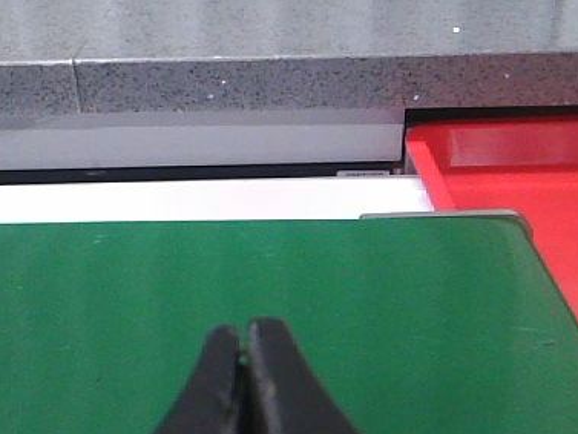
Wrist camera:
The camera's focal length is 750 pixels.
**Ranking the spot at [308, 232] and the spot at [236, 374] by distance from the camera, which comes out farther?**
The spot at [308, 232]

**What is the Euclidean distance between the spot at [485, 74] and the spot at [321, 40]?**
111 mm

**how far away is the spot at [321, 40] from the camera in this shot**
518 mm

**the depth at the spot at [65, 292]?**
312 mm

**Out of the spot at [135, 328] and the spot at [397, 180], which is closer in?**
The spot at [135, 328]

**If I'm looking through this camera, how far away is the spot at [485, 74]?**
500 mm

